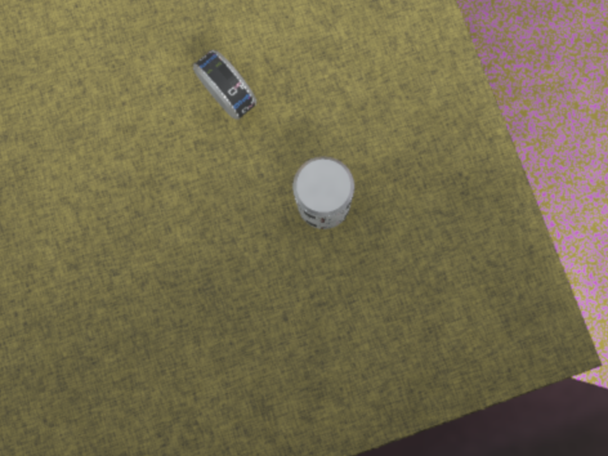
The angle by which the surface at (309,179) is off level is 0 deg.
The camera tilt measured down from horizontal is 83 deg.
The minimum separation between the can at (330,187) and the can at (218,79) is 111 mm.
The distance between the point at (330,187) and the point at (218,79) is 192 mm.
